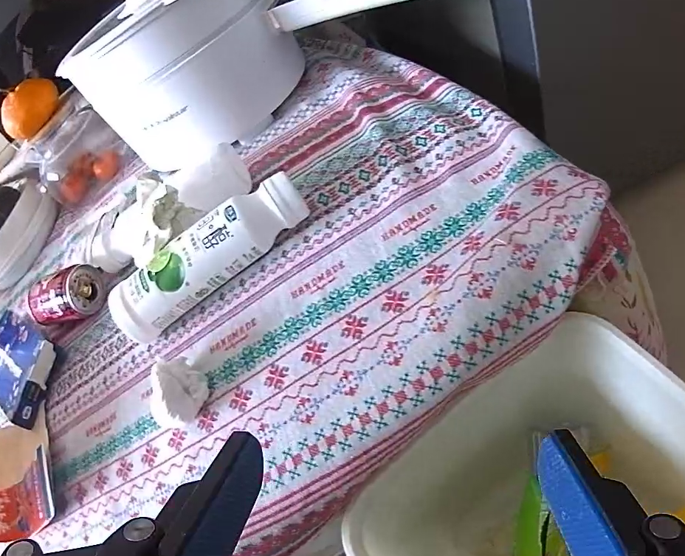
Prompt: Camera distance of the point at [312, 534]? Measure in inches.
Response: 9.9 inches

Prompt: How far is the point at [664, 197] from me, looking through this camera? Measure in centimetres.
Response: 56.4 centimetres

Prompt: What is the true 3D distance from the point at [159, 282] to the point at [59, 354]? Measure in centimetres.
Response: 19.5 centimetres

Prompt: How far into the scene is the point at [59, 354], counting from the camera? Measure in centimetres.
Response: 39.5 centimetres

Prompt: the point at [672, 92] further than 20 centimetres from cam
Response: yes

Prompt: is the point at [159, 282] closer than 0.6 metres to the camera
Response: yes

